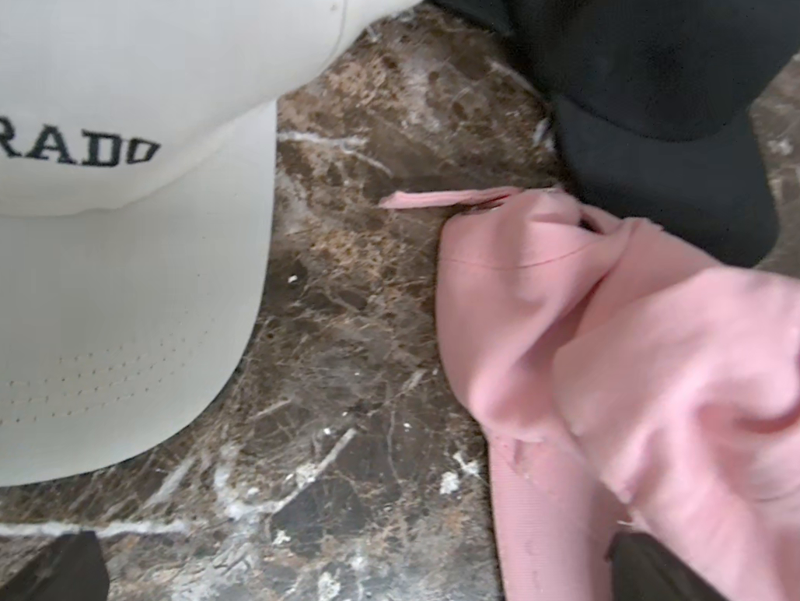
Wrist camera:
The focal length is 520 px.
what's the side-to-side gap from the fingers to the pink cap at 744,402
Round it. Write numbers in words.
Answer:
Right by twelve centimetres.
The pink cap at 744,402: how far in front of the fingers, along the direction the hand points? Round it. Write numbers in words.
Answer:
Six centimetres.
